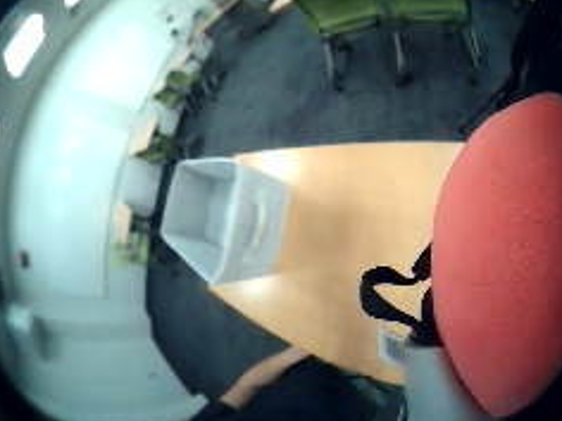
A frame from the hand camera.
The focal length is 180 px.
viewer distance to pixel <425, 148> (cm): 29
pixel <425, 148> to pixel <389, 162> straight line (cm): 8
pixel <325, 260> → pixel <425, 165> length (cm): 26
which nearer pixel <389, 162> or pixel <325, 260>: pixel <389, 162>
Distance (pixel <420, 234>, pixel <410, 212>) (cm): 4
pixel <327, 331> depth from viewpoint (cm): 35
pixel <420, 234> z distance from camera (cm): 29
